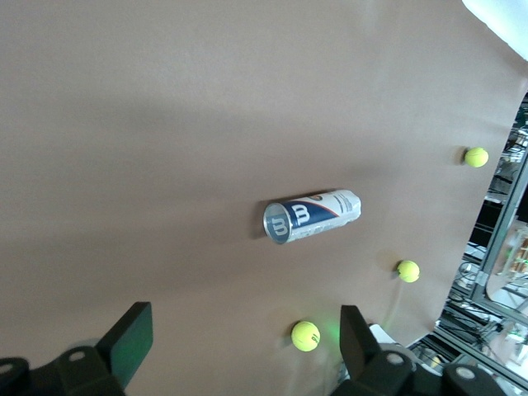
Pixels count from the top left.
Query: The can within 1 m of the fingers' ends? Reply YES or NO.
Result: YES
